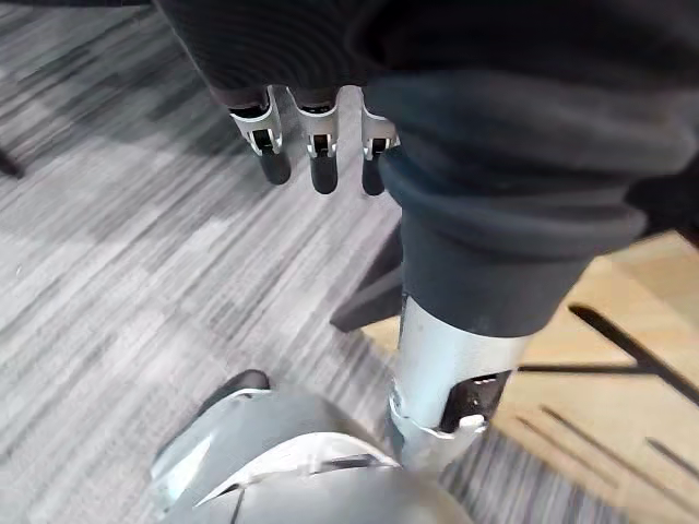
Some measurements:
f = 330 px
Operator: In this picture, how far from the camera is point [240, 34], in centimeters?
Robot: That's 6.5 centimeters.
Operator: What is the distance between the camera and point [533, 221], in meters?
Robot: About 0.067 meters.
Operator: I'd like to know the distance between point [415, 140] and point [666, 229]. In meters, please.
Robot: ~0.115 meters
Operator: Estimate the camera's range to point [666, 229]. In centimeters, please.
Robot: It's about 12.1 centimeters away.
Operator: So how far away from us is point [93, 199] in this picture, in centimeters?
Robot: It's about 54.3 centimeters away.
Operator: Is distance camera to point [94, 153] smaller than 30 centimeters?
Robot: no
